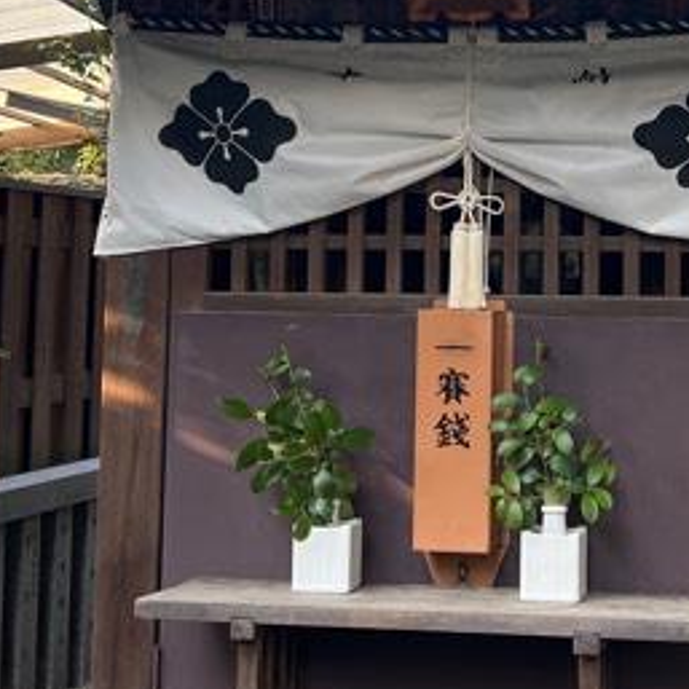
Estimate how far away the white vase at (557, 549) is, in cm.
434.0
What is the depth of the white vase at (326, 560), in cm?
441.0
